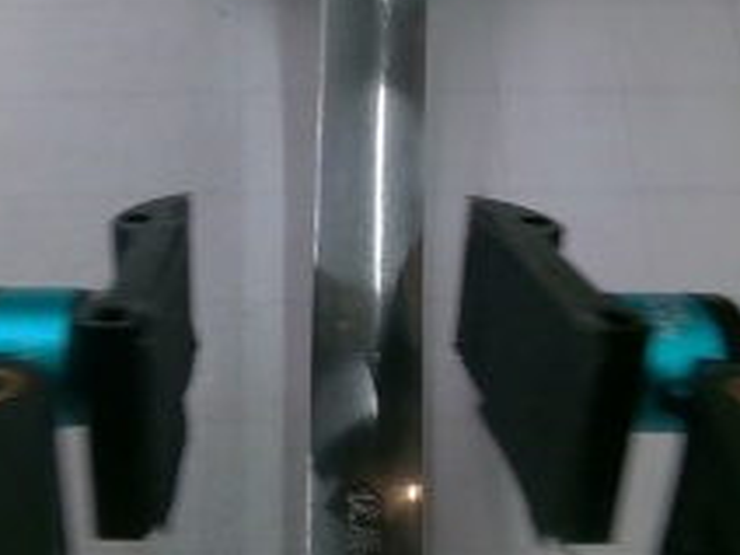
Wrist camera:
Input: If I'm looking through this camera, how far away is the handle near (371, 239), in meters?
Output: Roughly 0.104m.
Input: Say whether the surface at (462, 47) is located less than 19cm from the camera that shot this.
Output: Yes.
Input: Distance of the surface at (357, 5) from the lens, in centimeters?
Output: Roughly 11.4cm.
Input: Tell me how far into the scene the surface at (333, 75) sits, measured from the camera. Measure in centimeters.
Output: Roughly 11.3cm.
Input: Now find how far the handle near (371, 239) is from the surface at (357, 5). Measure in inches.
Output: Roughly 1.5in.
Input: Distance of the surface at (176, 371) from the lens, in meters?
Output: Roughly 0.087m.
